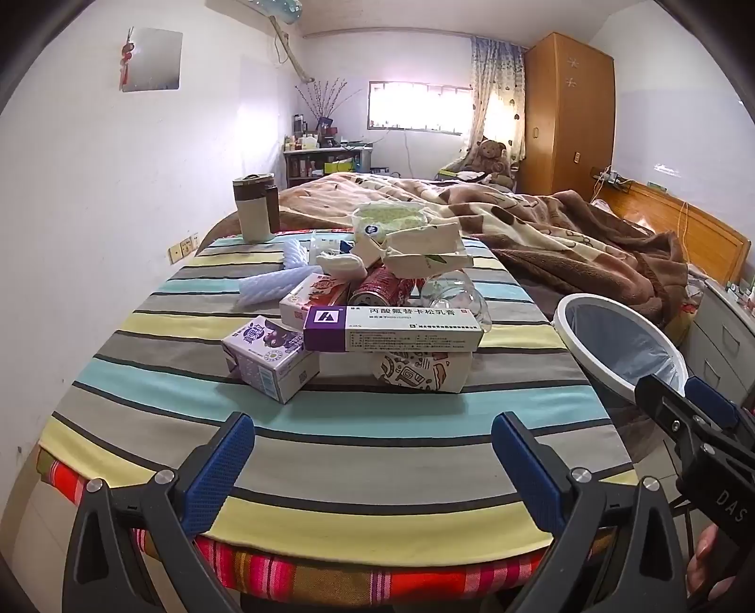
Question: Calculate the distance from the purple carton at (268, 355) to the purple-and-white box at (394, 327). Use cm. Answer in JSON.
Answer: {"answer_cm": 9.5}

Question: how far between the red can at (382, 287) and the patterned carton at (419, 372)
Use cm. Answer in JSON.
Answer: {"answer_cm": 9.4}

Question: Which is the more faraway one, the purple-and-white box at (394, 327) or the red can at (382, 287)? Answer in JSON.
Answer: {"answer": "red can"}

